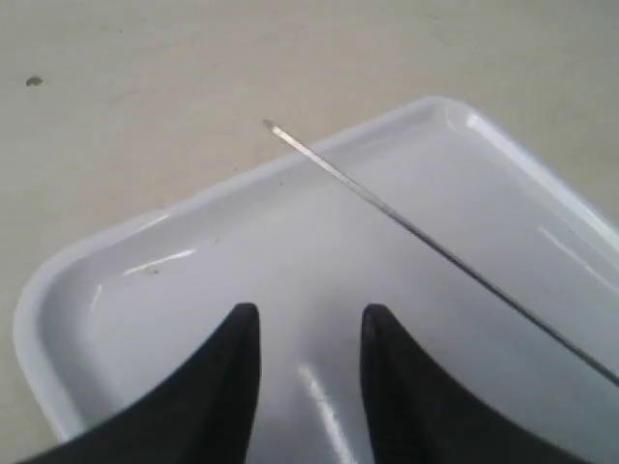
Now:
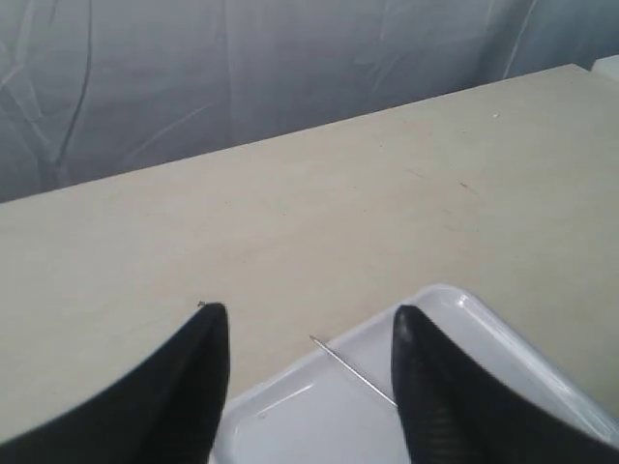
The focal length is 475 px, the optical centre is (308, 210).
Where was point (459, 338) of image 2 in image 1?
[472, 170]
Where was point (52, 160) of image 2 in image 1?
out of view
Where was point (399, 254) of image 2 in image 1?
[377, 56]
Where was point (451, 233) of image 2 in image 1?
[444, 40]
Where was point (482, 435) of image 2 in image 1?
on the gripper
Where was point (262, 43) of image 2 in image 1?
out of view
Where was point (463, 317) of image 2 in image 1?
[472, 140]
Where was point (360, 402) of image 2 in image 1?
[332, 252]
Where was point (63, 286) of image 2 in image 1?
out of view
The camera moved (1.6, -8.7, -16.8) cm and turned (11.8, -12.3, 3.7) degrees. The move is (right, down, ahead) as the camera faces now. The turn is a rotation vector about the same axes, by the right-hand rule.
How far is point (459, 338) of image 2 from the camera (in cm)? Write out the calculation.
In image 1: (472, 170)
Lens distortion: small
Corrected for the turn = (472, 170) rotated by (-11.8, 12.3, -3.7) degrees = (598, 254)
Shift in x = 598 − 459 = 139 px
Pixels from centre = 598 − 308 = 290 px
Depth = (focal length × move right − pixels from centre × move ahead) ÷ shift = (475 × 1.6 − 290 × (-16.8)) ÷ 139 = (760 − (-4872)) ÷ 139 = 5632 ÷ 139 = 40.5 cm
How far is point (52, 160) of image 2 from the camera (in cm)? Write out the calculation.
In image 1: out of view, so can't triangulate
Depth ≈ 59.1 cm
